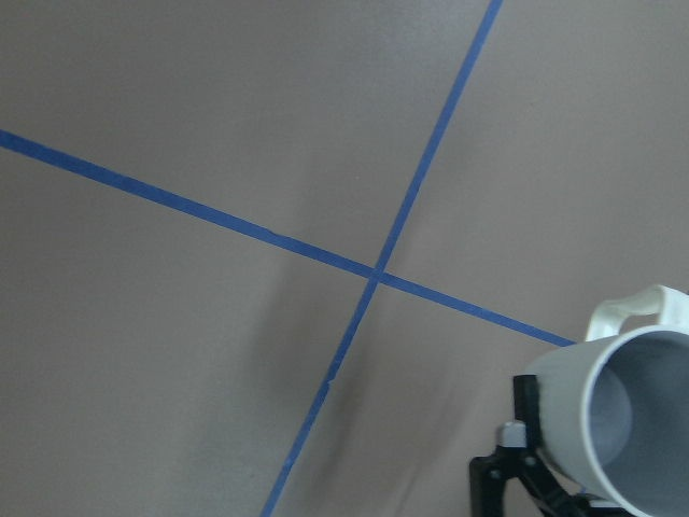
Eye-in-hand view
<question>What's the z-distance of the point at (657, 170) from the camera? Roughly is fine. Answer in a sentence.</question>
<answer>Seen from the camera, the point at (657, 170) lies at a depth of 51 centimeters.</answer>
<question>The point at (60, 239) — depth? Roughly is fine. Answer in a sentence.</question>
<answer>Relative to the camera, the point at (60, 239) sits at a depth of 33 centimeters.</answer>
<question>Which of these is closer to the viewer: the point at (218, 330) or the point at (561, 343)? Answer in a sentence.</question>
<answer>In the depth comparison of the point at (218, 330) and the point at (561, 343), the closer one is the point at (218, 330).</answer>
<question>depth check: the point at (62, 471) beyond the point at (509, 408)? Return a boolean.</question>
<answer>false</answer>
<question>Quick one: depth of the point at (242, 102)? Roughly is fine. Answer in a sentence.</question>
<answer>The point at (242, 102) is at a depth of 35 centimeters.</answer>
<question>If you measured straight from the point at (218, 330) to the point at (509, 408) with a ruler, what would you get? Roughly is fine. Reply in plain English.</question>
<answer>Straight-line distance, the point at (218, 330) to the point at (509, 408): 32 centimeters.</answer>
<question>Straight-line distance, the point at (62, 471) to the point at (60, 239)? Roughly is fine. Answer in a sentence.</question>
<answer>The direct distance between the point at (62, 471) and the point at (60, 239) works out to 18 centimeters.</answer>
